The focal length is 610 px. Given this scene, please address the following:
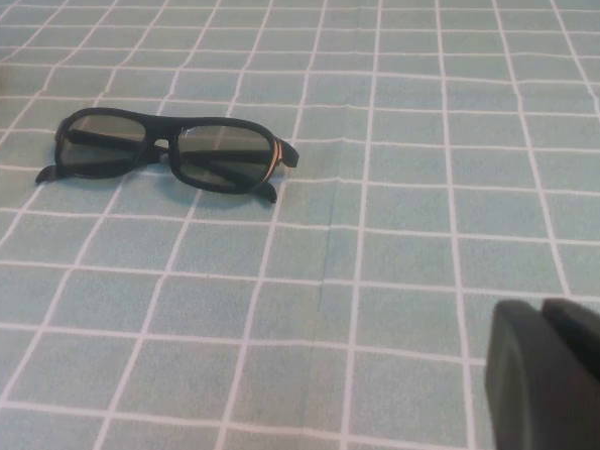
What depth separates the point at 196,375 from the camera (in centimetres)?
27.6

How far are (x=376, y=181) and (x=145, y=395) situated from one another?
0.187 metres

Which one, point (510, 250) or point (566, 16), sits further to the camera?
point (566, 16)

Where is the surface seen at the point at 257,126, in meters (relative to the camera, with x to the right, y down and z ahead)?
(-0.026, -0.060, 0.376)

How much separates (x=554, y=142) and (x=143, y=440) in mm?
304

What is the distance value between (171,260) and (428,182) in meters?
0.160

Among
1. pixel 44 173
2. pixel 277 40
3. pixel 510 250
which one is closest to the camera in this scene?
pixel 510 250

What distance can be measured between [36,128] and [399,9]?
331mm

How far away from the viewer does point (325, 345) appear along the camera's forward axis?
0.285m

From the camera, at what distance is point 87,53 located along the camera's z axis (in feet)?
1.747

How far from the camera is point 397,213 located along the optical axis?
1.157 ft

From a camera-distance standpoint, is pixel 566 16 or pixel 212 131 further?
pixel 566 16

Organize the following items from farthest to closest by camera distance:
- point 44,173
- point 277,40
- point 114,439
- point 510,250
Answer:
point 277,40 → point 44,173 → point 510,250 → point 114,439

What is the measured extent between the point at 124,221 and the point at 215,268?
7.1 centimetres

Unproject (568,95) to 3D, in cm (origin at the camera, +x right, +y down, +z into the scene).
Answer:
(19.1, -9.2, 43.8)

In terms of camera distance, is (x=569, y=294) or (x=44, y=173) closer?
(x=569, y=294)

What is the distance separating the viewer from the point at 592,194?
356mm

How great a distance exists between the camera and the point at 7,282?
0.329m

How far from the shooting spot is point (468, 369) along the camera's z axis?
27.0 cm

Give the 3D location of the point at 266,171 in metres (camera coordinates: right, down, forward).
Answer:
(-0.020, -0.032, 0.361)

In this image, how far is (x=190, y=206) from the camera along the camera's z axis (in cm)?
36.9

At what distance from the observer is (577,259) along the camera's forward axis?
317mm

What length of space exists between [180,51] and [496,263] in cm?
33.6
